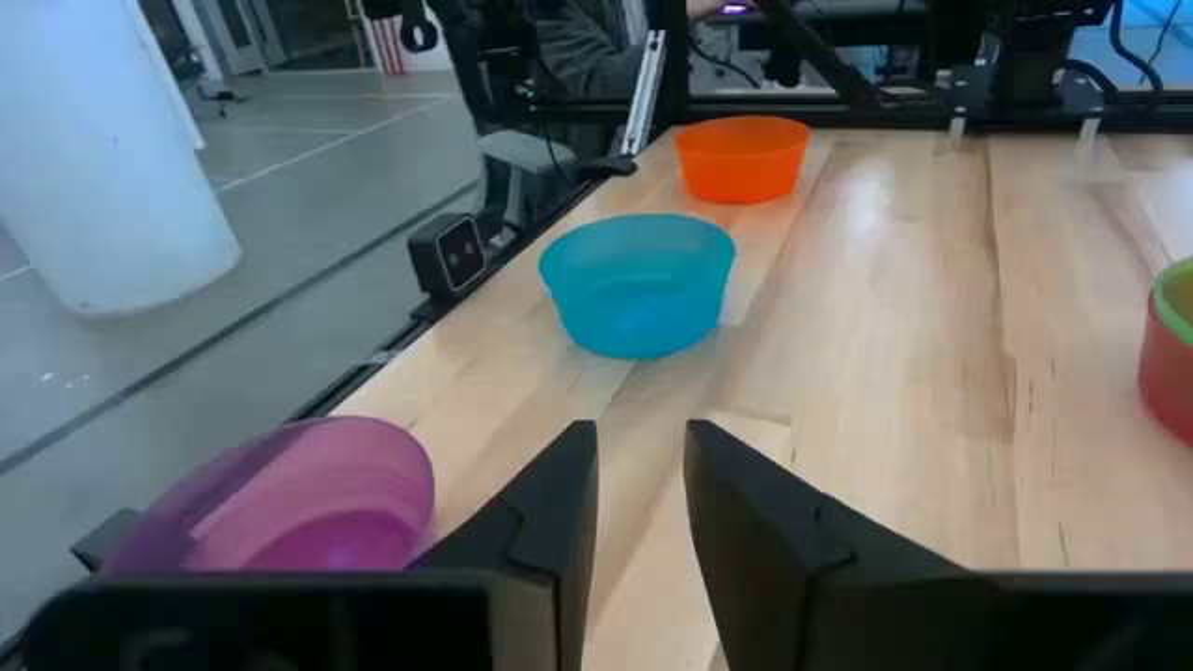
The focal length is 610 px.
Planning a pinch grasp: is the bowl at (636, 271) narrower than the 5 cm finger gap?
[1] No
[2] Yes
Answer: [1] No
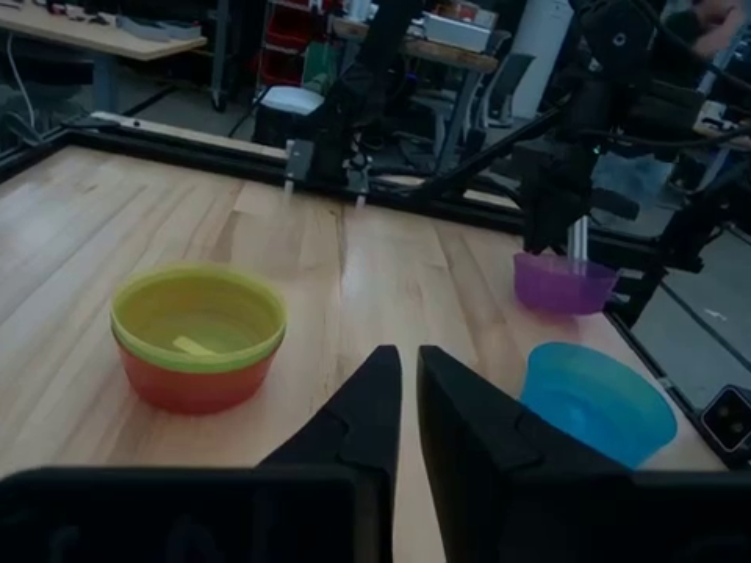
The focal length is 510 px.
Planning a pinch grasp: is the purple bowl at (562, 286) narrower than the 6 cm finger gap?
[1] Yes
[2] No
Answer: [2] No
